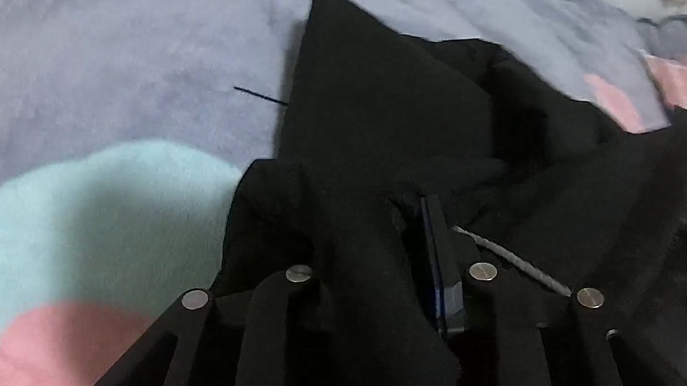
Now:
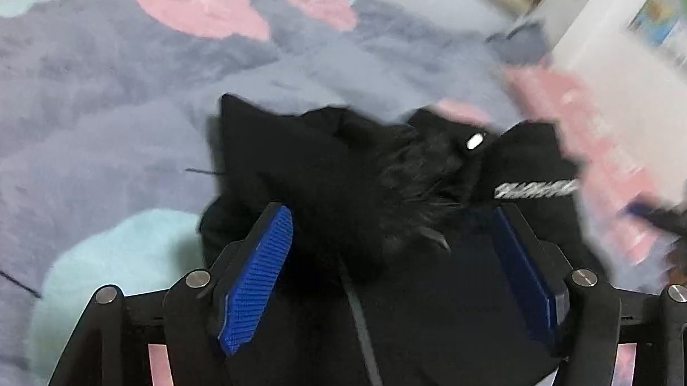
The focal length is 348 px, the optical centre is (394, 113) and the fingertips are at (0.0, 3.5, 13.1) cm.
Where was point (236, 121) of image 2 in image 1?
[333, 29]
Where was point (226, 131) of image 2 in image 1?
[311, 40]
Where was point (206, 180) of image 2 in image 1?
[262, 110]
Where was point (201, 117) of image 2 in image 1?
[286, 19]
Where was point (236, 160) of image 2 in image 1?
[318, 89]
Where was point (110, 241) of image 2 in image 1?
[74, 176]
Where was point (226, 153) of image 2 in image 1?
[301, 74]
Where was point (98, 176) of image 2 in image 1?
[92, 79]
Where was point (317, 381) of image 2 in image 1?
out of view
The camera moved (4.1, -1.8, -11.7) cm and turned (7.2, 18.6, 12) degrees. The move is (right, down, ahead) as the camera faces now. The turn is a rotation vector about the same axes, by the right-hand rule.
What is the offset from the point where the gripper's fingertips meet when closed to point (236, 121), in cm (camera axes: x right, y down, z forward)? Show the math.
Match in image 1: (333, 29)
Lens distortion: too large to triangulate
Depth ≈ 28.8 cm
Right of the camera ≈ -14.1 cm
Down from the camera ≈ 0.7 cm
Offset = (right, down, depth) − fingertips = (-14.1, 0.7, 28.8) − (0.0, 3.5, 13.1) = (-14.1, -2.8, 15.7) cm
Between the fingers? no
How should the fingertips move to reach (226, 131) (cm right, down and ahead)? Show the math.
Match in image 1: (311, 40)
Lens distortion: too large to triangulate
Depth ≈ 28.1 cm
Right of the camera ≈ -14.8 cm
Down from the camera ≈ 1.6 cm
Offset = (right, down, depth) − fingertips = (-14.8, 1.6, 28.1) − (0.0, 3.5, 13.1) = (-14.8, -1.9, 15.0) cm
Between the fingers? no
